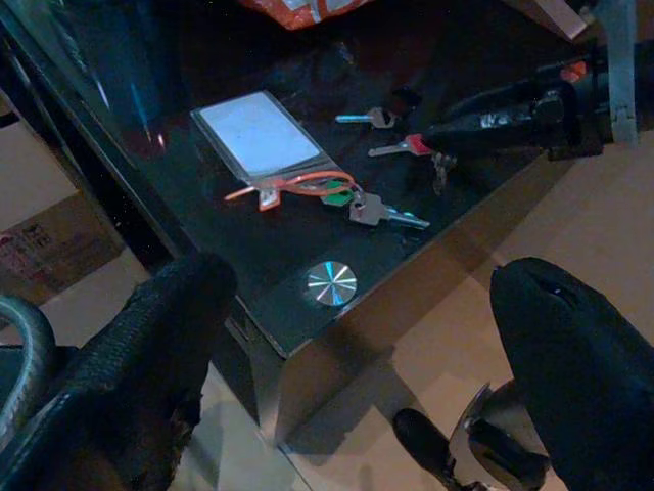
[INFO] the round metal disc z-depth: 0.261 m
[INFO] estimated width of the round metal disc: 0.033 m
